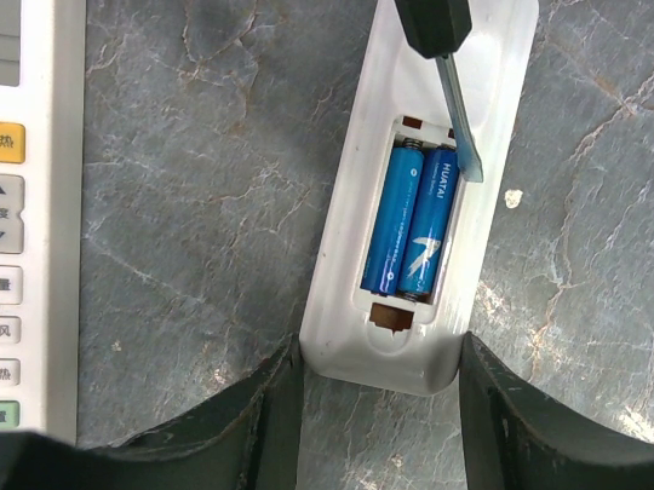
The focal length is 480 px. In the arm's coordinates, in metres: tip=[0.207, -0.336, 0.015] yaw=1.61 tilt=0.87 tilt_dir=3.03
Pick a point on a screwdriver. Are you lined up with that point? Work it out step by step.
Screwdriver: pixel (436, 22)
Going straight down, the gripper lands at: (383, 351)
Offset right in the picture ≈ 0.002 m
Offset up in the picture ≈ 0.070 m
Picture right, in the arm's axes = (cos(yaw), sin(yaw)) = (cos(1.61), sin(1.61)) = (-0.039, 0.999)
Picture up, in the arm's axes = (-sin(yaw), cos(yaw)) = (-0.999, -0.039)
Move = offset right × picture right + offset up × picture up = 0.002 × (-0.039, 0.999) + 0.070 × (-0.999, -0.039) = (-0.070, -0.001) m
Target = tip + move = (0.207, -0.336) + (-0.070, -0.001) = (0.137, -0.337) m
Length of the move = √((-0.070)² + (-0.001)²) = 0.070 m
Lined up (within 0.02 m)? 0.070 ≥ 0.02, so no
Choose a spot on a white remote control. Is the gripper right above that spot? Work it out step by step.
White remote control: pixel (40, 30)
Going straight down, the gripper lands at: (383, 351)
Offset right in the picture ≈ -0.089 m
Offset up in the picture ≈ 0.086 m
Picture right, in the arm's axes = (cos(yaw), sin(yaw)) = (cos(1.61), sin(1.61)) = (-0.039, 0.999)
Picture up, in the arm's axes = (-sin(yaw), cos(yaw)) = (-0.999, -0.039)
Move = offset right × picture right + offset up × picture up = -0.089 × (-0.039, 0.999) + 0.086 × (-0.999, -0.039) = (-0.082, -0.092) m
Target = tip + move = (0.207, -0.336) + (-0.082, -0.092) = (0.125, -0.428) m
Length of the move = √((-0.082)² + (-0.092)²) = 0.123 m
Lined up (within 0.02 m)? 0.123 ≥ 0.02, so no
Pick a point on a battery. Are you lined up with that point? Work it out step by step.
Battery: pixel (403, 172)
Going straight down, the gripper lands at: (383, 351)
Offset right in the picture ≈ 0.005 m
Offset up in the picture ≈ 0.053 m
Picture right, in the arm's axes = (cos(yaw), sin(yaw)) = (cos(1.61), sin(1.61)) = (-0.039, 0.999)
Picture up, in the arm's axes = (-sin(yaw), cos(yaw)) = (-0.999, -0.039)
Move = offset right × picture right + offset up × picture up = 0.005 × (-0.039, 0.999) + 0.053 × (-0.999, -0.039) = (-0.053, 0.003) m
Target = tip + move = (0.207, -0.336) + (-0.053, 0.003) = (0.154, -0.333) m
Length of the move = √((-0.053)² + 0.003²) = 0.053 m
Lined up (within 0.02 m)? 0.053 ≥ 0.02, so no
